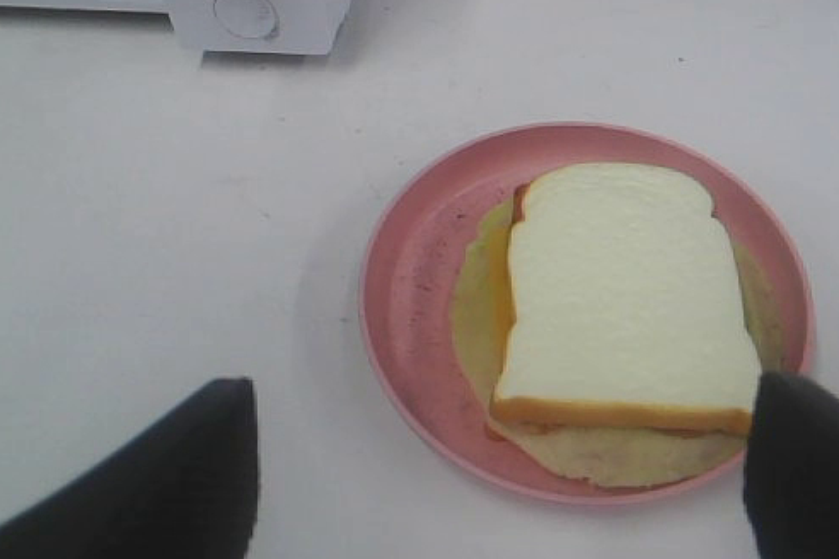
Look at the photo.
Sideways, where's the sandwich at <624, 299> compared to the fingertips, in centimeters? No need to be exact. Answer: Around 6 centimeters right.
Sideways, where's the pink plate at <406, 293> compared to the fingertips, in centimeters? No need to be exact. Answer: Around 4 centimeters left.
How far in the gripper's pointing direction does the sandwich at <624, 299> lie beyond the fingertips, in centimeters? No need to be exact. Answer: Around 22 centimeters forward.
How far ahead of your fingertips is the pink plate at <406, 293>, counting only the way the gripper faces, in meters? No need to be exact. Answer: Something like 0.28 meters.
